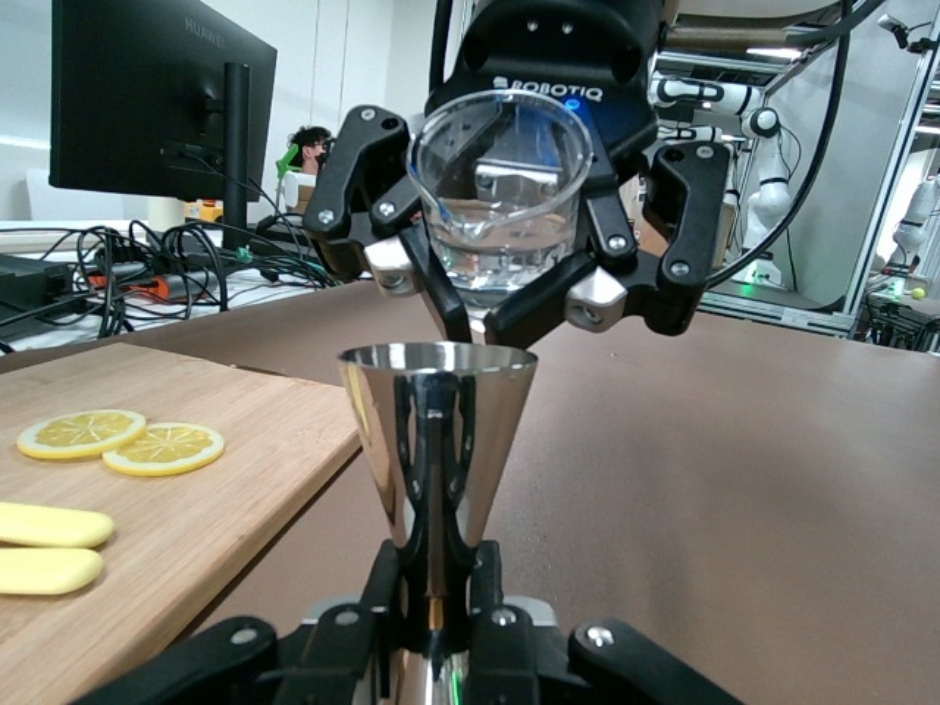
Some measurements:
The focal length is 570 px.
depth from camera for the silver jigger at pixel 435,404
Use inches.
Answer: About 4.3 inches.
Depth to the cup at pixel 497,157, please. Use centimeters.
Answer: Close to 19.6 centimeters.
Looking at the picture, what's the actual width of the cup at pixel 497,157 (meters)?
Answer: About 0.063 meters, judging by the image.
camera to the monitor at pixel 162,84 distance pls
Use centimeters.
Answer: Approximately 87.5 centimeters.
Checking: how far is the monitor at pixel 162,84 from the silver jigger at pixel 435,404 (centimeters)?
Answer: Approximately 100.3 centimeters.
